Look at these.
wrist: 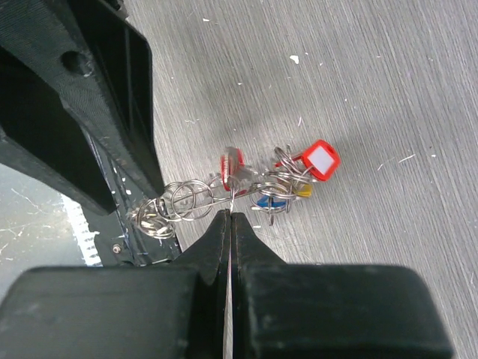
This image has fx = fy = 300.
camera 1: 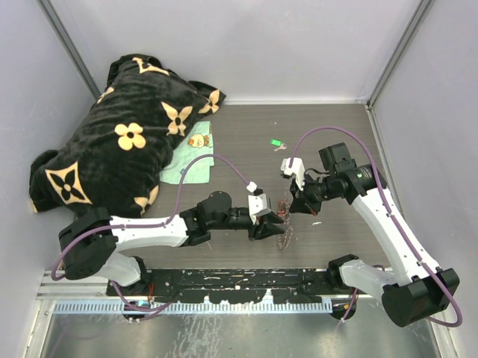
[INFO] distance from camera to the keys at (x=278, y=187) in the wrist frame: 16 centimetres
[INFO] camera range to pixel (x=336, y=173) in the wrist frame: 31 centimetres
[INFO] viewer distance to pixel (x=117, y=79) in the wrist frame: 13 centimetres
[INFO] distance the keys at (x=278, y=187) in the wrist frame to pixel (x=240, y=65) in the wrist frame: 21 centimetres
